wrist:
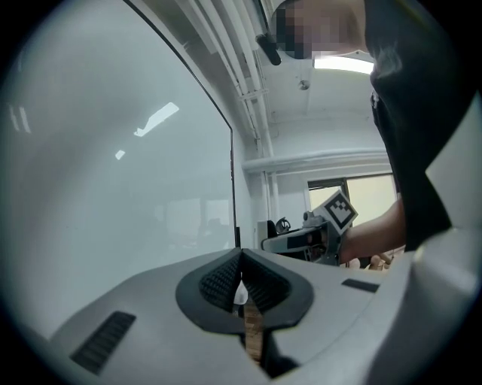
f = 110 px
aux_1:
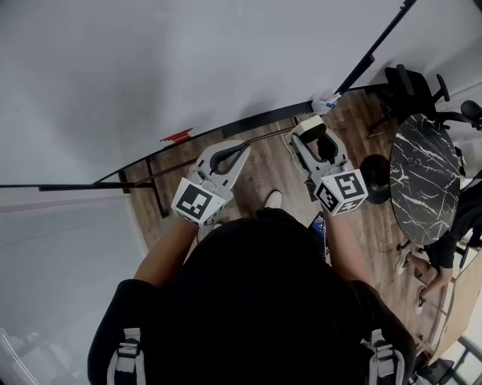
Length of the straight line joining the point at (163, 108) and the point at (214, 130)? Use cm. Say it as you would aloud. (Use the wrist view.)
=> twenty-seven centimetres
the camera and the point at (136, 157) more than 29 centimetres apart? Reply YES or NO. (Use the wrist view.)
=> NO
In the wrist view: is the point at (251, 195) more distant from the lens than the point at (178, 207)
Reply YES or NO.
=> YES
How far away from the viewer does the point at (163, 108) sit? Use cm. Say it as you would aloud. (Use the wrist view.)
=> twenty centimetres
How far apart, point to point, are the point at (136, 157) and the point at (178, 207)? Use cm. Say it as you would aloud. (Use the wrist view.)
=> fourteen centimetres
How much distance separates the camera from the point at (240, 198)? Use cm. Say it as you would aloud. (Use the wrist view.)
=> one hundred seventy centimetres
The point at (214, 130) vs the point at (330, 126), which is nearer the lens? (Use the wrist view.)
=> the point at (214, 130)
